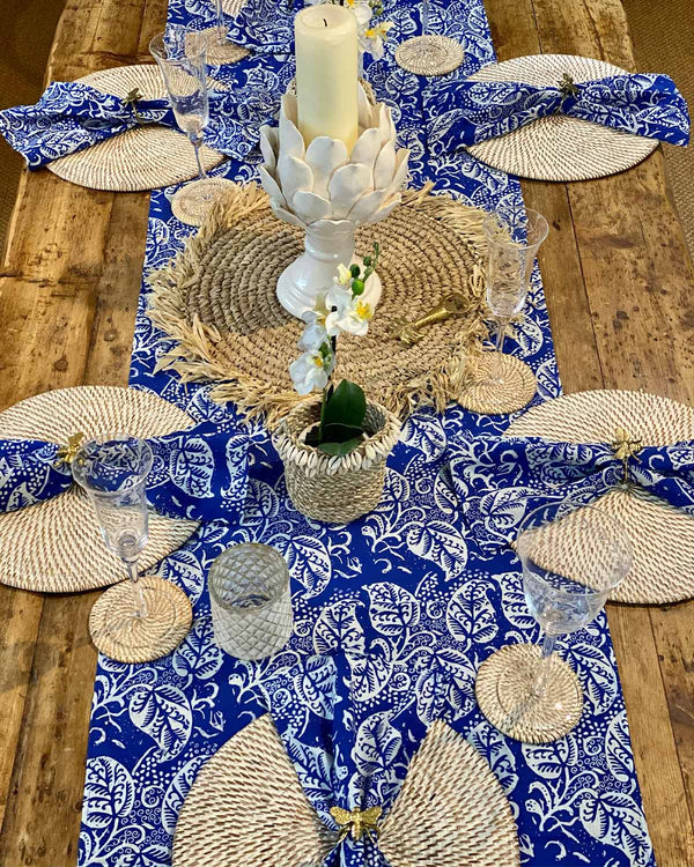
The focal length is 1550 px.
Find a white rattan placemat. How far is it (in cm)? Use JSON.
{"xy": [559, 131], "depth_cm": 234.4}
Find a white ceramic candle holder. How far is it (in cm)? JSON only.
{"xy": [330, 194], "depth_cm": 185.9}
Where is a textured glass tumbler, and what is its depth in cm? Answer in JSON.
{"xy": [250, 601], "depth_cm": 169.9}
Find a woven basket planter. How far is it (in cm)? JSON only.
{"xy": [334, 472], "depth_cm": 170.8}
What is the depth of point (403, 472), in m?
1.876
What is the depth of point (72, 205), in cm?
224.9
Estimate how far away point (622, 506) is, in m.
1.833
